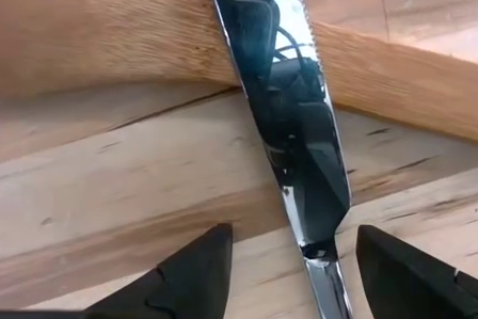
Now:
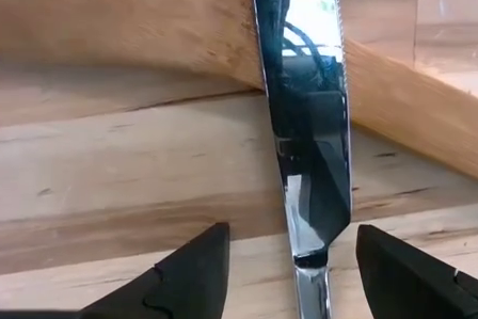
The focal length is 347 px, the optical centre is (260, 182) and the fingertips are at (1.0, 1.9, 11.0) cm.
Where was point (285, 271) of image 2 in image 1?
[296, 264]
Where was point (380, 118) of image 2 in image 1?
[363, 96]
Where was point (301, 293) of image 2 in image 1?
[315, 286]
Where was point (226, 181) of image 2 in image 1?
[221, 183]
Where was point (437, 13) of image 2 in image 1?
out of view
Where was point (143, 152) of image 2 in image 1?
[134, 167]
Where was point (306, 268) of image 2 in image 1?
[316, 259]
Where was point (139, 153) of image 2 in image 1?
[130, 169]
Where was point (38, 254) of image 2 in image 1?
[52, 283]
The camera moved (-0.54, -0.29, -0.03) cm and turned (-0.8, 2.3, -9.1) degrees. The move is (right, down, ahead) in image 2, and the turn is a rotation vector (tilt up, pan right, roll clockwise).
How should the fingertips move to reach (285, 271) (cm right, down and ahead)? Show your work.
In image 1: (296, 264)
Lens distortion: small
Corrected for the turn = (296, 264) rotated by (0.8, -2.3, 9.1) degrees = (269, 262)
Parallax in x = 269 - 285 = -16 px
Pixels from centre = 269 - 260 = 9 px
Depth = (focal length × move right - pixels from centre × move ahead) / parallax = (347 × (-0.54) - 9 × (-0.03)) / (-16) = (-187.38 - (-0.27)) / (-16) = -187.11 / (-16) = 11.7 cm
Right of the camera = (x - centre x) × depth / focal length = (285 - 260) × 11.7 / 347 = 0.8 cm
Down from the camera = (y - centre y) × depth / focal length = (271 - 182) × 11.7 / 347 = 3.0 cm
From the fingertips = (right, down, depth) - fingertips = (0.8, 3.0, 11.7) - (1.0, 1.9, 11.0) = (-0.2, 1.1, 0.7) cm
Would closing now pinch that exact spot? maybe
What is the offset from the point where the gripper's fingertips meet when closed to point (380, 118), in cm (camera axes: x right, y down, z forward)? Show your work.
In image 1: (363, 96)
Lens distortion: small
Corrected for the turn = (363, 96) rotated by (0.8, -2.3, 9.1) degrees = (361, 108)
Parallax in x = 361 - 380 = -19 px
Pixels from centre = 361 - 260 = 101 px
Depth = (focal length × move right - pixels from centre × move ahead) / parallax = (347 × (-0.54) - 101 × (-0.03)) / (-19) = (-187.38 - (-3.03)) / (-19) = -184.35 / (-19) = 9.7 cm
Right of the camera = (x - centre x) × depth / focal length = (380 - 260) × 9.7 / 347 = 3.4 cm
Down from the camera = (y - centre y) × depth / focal length = (118 - 182) × 9.7 / 347 = -1.8 cm
From the fingertips = (right, down, depth) - fingertips = (3.4, -1.8, 9.7) - (1.0, 1.9, 11.0) = (2.4, -3.7, -1.3) cm
Would closing now pinch that exact spot? no
